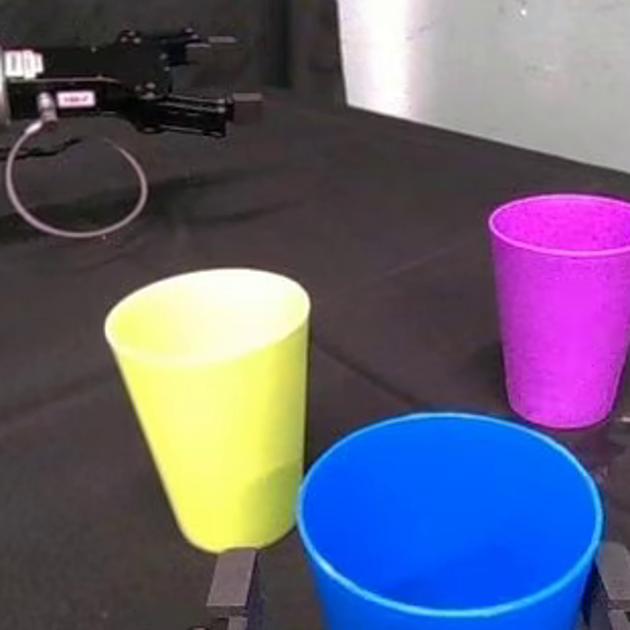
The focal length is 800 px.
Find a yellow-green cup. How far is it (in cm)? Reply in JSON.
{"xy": [217, 402], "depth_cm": 22.8}
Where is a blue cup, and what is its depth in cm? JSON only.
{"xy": [450, 568], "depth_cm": 21.5}
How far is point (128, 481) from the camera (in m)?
0.307
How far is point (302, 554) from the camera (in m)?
0.267
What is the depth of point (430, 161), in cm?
66.7
